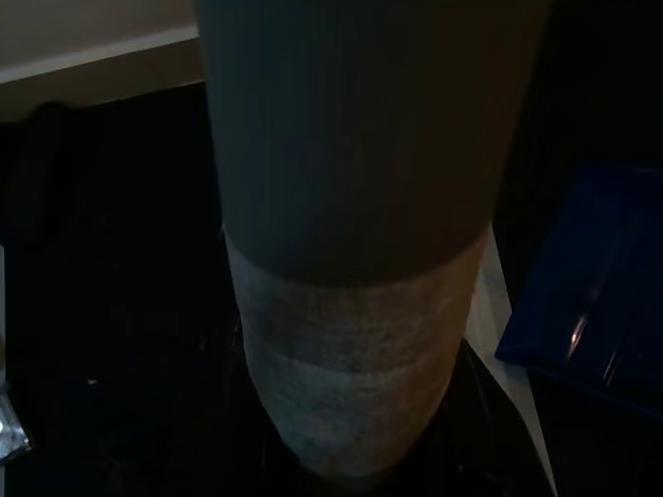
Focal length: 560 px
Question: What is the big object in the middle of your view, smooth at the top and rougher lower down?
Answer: It is a rounded, column-like object, grey above and beige below, but I can't tell exactly what it is.

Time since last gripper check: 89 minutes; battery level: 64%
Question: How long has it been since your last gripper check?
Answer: 89 minutes

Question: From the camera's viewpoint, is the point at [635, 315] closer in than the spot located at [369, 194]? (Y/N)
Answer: N.

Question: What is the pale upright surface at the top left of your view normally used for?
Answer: It looks like a wall, which is used to enclose or divide a space.

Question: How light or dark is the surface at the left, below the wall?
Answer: Very dark, almost black

